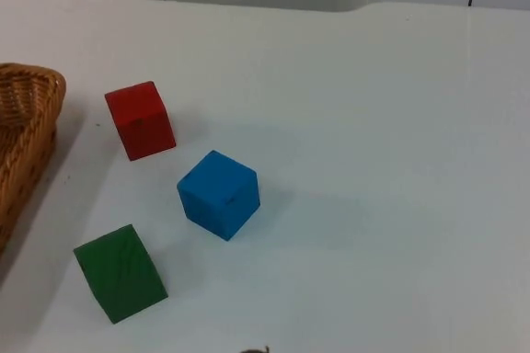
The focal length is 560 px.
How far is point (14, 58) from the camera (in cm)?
66.5
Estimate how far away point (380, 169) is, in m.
0.55
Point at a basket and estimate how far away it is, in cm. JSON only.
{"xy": [31, 89], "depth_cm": 56.1}
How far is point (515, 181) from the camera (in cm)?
53.3
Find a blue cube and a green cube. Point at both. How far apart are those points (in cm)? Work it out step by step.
Blue cube: pixel (219, 195), depth ≈ 47.2 cm
Green cube: pixel (120, 270), depth ≈ 43.1 cm
Offset in the image plane ≈ 9.3 cm
Depth offset = 47.2 - 43.1 = 4.1 cm
Total distance = √(offset in the image plane² + depth offset²) = √(9.3² + 4.1²) = 10.2 cm
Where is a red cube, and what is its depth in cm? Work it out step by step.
Position in the image: (138, 110)
Edges: (129, 86), (152, 153)
Size in pixels = √((152 - 129)² + (153 - 86)²) = 71 px
Real size ≈ 6.7 cm
Depth = focal length · real size / size in pixels = 560 · 6.7 / 71 = 52.8 cm
